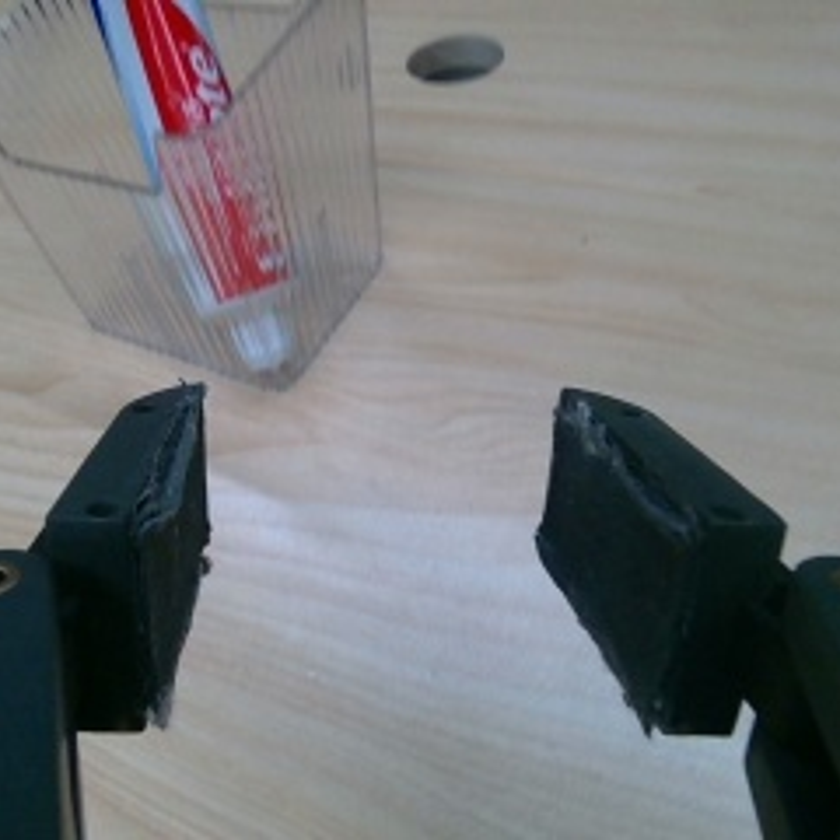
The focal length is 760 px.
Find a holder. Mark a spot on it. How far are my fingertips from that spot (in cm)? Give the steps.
Where the fingertips would meet: at (376, 478), depth ≈ 11.2 cm
Holder: at (180, 225), depth ≈ 21.7 cm
Ahead = object depth - fingertip depth = 21.7 - 11.2 = 10.5 cm
Right of the fingertips ≈ -4.7 cm
Down from the fingertips ≈ -6.4 cm
Total distance = √(ahead² + right² + down²) = √(10.5² + (-4.7)² + (-6.4)²) = 13.2 cm
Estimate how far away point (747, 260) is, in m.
0.269
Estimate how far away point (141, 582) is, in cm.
7.6
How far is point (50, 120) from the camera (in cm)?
27.0
